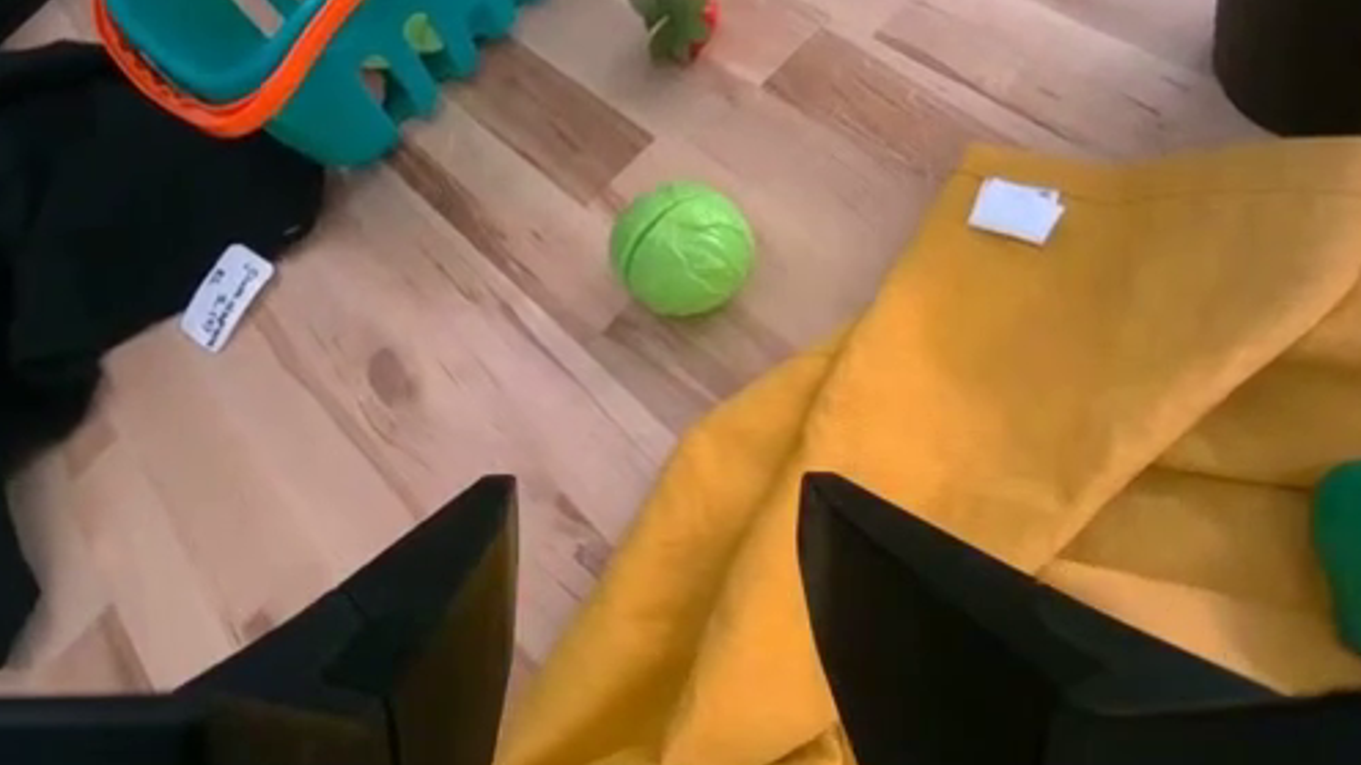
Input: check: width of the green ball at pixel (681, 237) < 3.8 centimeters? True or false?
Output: False.
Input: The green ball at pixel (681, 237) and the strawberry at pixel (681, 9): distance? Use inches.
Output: 4.6
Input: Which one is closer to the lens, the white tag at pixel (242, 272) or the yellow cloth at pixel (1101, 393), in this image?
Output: yellow cloth
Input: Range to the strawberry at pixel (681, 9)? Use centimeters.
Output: 36.9
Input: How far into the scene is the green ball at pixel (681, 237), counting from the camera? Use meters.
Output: 0.313
